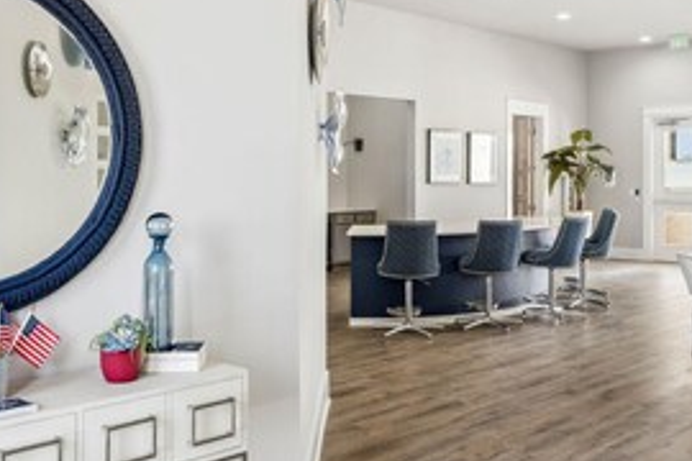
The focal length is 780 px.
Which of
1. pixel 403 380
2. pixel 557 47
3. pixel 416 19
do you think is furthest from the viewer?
pixel 557 47

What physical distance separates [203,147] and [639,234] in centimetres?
1056

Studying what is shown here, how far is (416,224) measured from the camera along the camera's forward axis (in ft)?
20.3

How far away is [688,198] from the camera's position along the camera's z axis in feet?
37.7

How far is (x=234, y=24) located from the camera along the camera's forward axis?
8.87 feet

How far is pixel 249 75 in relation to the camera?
9.02 ft

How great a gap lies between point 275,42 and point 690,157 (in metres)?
10.2

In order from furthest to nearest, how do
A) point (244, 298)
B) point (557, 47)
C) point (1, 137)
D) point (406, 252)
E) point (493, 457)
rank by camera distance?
point (557, 47)
point (406, 252)
point (493, 457)
point (244, 298)
point (1, 137)

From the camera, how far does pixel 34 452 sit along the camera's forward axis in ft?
6.57

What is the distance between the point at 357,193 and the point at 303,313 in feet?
27.2

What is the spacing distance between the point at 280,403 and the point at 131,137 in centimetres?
109

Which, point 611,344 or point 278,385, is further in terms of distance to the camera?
point 611,344

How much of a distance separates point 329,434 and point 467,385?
1.27 m

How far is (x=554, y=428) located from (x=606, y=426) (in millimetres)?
292

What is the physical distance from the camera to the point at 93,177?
8.00ft

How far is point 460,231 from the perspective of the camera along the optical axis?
22.6ft

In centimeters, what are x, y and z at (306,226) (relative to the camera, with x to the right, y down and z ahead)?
(-16, -2, 327)

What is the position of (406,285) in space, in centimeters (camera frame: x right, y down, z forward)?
(53, 46, 673)

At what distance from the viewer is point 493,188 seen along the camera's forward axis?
10941 mm

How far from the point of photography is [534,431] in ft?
13.7

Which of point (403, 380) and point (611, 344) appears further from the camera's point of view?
point (611, 344)

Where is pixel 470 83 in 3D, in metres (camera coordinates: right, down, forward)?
(1.71, -2.02, 10.51)

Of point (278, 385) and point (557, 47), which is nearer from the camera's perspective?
point (278, 385)
